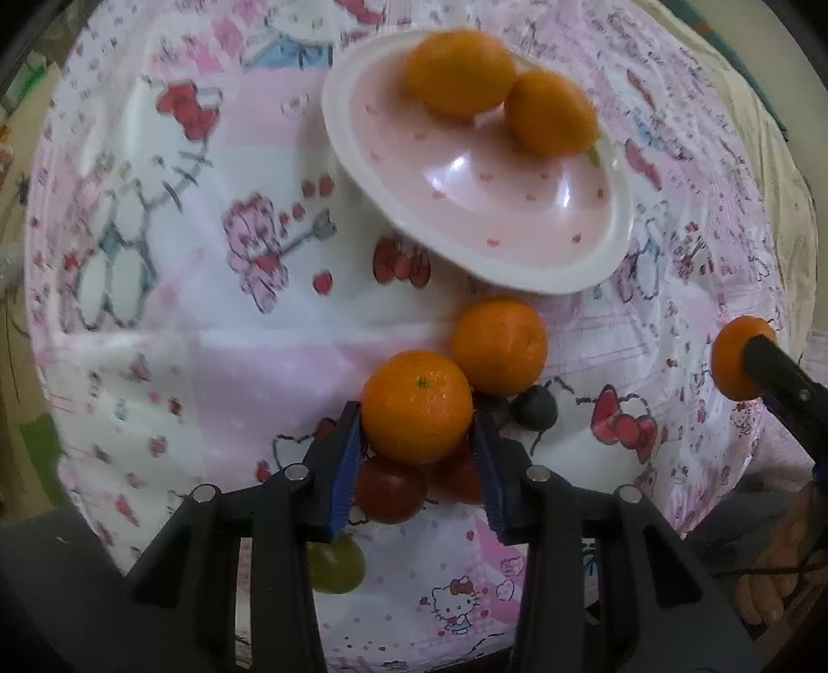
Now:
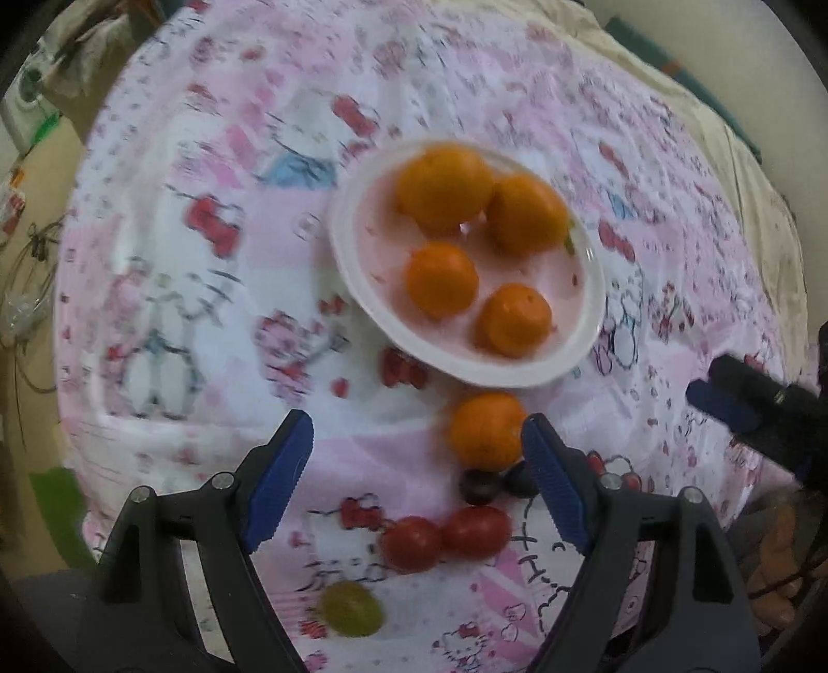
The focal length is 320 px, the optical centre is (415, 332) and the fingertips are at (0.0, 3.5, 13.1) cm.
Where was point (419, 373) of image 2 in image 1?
[421, 268]
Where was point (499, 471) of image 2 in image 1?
[507, 396]
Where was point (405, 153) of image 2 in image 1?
[417, 36]
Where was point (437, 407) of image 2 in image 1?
[439, 310]
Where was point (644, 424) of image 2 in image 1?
[663, 364]
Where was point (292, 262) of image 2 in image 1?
[274, 141]
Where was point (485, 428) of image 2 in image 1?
[495, 341]
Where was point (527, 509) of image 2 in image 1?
[535, 444]
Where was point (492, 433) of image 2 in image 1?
[504, 347]
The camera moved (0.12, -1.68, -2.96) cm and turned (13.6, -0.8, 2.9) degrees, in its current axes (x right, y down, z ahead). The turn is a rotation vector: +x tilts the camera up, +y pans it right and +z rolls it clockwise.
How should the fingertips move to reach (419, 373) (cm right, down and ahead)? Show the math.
Same point in image 1: (421, 268)
Lens distortion: small
Corrected for the turn = (421, 268) rotated by (-13.6, 0.8, -2.9) degrees = (424, 344)
Parallax in y = 344 − 373 = -29 px
Pixels from centre = 344 − 332 = 12 px
Depth = (focal length × move down − pixels from centre × move ahead) ÷ parallax = (320 × (-1.68) − 12 × (-2.96)) ÷ (-29) = (-537.6 − (-35.52)) ÷ (-29) = -502.08 ÷ (-29) = 17.3 cm
Right of the camera = (x − centre x) × depth ÷ focal length = (419 − 415) × 17.3 ÷ 320 = 0.2 cm
Down from the camera = (y − centre y) × depth ÷ focal length = (373 − 332) × 17.3 ÷ 320 = 2.2 cm
Offset = (right, down, depth) − fingertips = (0.2, 2.2, 17.3) − (0.0, 3.5, 13.1) = (0.2, -1.3, 4.2) cm
Between the fingers? no
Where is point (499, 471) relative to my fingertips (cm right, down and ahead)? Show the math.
Same point in image 1: (507, 396)
Lens distortion: too large to triangulate
Depth by eye ≈ 15.7 cm
Right of the camera ≈ 4.5 cm
Down from the camera ≈ 7.5 cm
Offset = (right, down, depth) − fingertips = (4.5, 7.5, 15.7) − (0.0, 3.5, 13.1) = (4.5, 4.0, 2.6) cm
Between the fingers? no
